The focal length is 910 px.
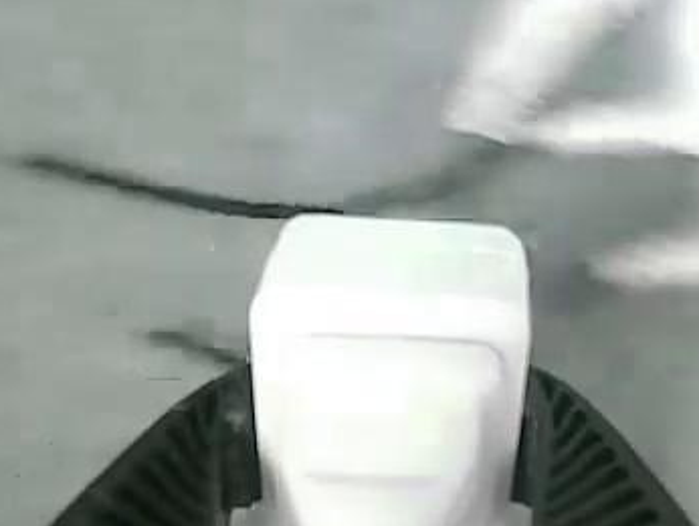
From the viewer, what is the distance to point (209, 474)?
0.348ft

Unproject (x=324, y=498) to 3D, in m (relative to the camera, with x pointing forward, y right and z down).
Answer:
(0.107, -0.003, 0.027)

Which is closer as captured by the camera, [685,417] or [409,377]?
[409,377]

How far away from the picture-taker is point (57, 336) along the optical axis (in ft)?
0.734

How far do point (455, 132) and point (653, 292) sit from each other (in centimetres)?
8.0

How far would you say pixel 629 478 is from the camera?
0.342 feet

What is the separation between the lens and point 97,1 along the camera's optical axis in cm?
20.8

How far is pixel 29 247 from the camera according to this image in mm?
217

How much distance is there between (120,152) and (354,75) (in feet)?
0.192

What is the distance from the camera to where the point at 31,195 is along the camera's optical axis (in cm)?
21.5

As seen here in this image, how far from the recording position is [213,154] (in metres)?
0.222

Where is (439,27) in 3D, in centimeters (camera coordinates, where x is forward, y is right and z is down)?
(22.7, 2.3, -5.9)

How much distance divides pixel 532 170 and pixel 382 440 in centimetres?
14.8

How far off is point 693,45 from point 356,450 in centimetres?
15.7

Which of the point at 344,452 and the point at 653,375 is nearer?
the point at 344,452

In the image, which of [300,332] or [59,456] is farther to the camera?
[59,456]

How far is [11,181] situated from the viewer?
213 millimetres

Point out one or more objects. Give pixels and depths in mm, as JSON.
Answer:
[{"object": "white plug", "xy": [386, 342], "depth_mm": 114}]
